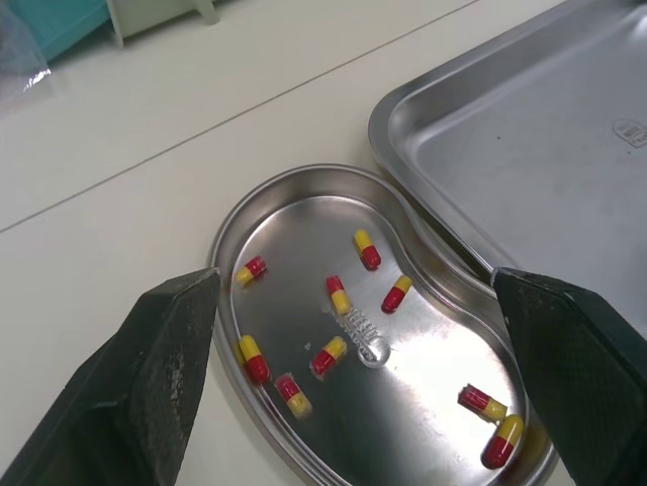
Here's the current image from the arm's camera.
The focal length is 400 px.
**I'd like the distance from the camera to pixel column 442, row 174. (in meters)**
0.235 m

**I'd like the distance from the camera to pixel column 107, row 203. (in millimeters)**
245 mm

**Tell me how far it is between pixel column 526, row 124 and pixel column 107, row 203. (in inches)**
10.6 in

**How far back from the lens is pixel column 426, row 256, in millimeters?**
195 mm

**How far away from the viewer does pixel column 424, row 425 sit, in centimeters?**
16.9 cm

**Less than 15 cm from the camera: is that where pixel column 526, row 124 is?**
No

